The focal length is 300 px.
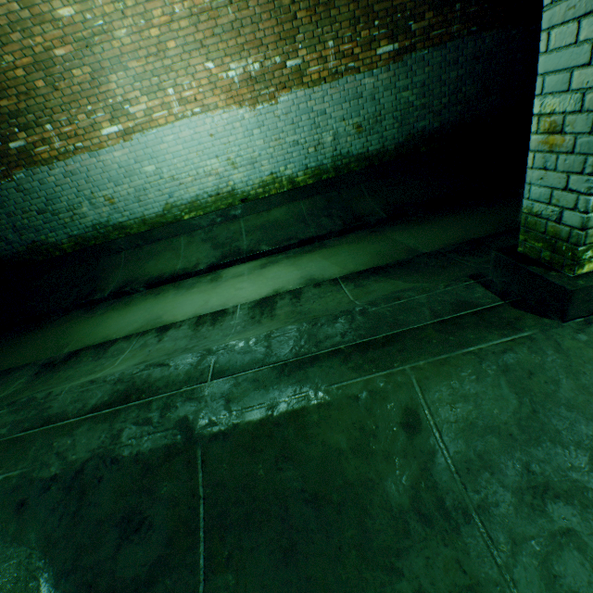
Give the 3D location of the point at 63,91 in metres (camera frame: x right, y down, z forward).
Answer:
(-3.79, -3.34, 4.83)

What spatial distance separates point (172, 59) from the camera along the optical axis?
480 cm

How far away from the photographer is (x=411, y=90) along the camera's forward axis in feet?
18.0

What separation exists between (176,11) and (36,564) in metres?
6.32

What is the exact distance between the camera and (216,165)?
5703 mm

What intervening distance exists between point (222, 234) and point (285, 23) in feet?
11.8

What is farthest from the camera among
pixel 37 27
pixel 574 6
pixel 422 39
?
pixel 422 39

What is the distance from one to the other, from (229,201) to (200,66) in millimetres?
2206

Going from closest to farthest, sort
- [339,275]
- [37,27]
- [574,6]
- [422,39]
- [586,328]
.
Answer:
1. [574,6]
2. [586,328]
3. [339,275]
4. [37,27]
5. [422,39]

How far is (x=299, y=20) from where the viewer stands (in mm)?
4746

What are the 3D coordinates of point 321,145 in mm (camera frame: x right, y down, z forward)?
(494, -2936, 5746)

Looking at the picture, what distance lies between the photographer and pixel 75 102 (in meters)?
4.94

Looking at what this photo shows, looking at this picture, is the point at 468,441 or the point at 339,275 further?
the point at 339,275

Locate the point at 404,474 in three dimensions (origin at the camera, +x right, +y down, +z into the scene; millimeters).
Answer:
(523, 864, 1437)

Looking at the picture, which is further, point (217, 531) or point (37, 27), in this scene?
point (37, 27)

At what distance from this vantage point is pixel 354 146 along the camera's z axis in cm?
583

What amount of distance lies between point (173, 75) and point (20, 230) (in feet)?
13.9

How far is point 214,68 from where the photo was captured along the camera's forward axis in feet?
16.2

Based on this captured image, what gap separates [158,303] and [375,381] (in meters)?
3.91

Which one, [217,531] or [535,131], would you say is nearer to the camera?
[217,531]

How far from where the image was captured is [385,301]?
2.34 metres

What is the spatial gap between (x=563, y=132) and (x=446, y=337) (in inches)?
48.3

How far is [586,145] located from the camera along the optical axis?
1.42m
